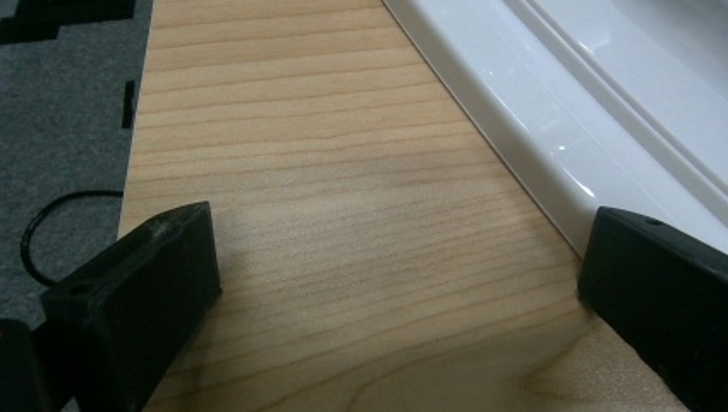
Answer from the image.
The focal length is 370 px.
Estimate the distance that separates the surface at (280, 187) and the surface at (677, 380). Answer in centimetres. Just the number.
9.6

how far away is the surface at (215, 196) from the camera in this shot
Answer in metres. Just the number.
0.106

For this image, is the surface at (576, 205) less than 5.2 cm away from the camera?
No

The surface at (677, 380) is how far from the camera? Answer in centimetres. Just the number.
6.2

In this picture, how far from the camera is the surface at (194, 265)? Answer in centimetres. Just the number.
7.3

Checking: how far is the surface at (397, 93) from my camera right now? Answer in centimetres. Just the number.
12.3

